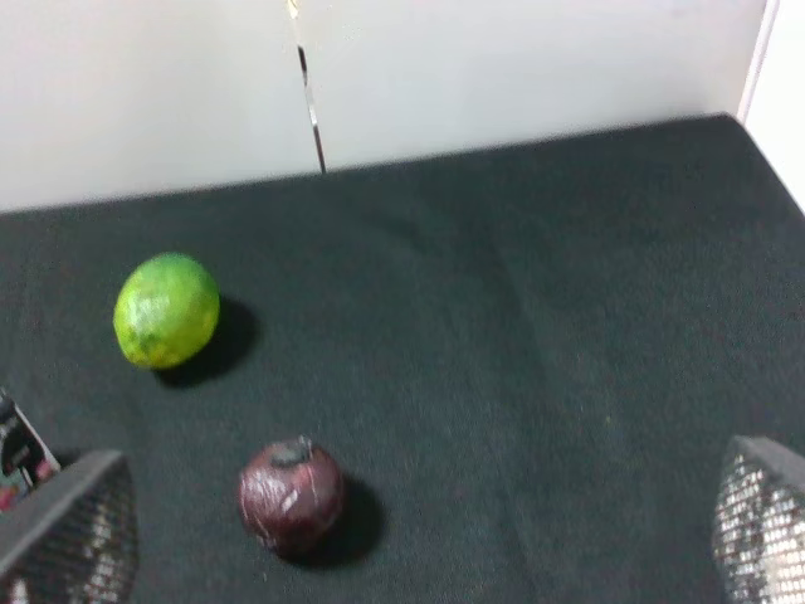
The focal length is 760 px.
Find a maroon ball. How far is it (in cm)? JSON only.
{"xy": [292, 485], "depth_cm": 40.1}
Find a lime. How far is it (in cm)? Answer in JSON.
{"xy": [169, 302], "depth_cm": 50.0}
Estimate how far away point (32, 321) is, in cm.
57.5
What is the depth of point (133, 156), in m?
0.667
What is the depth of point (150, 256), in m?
0.618
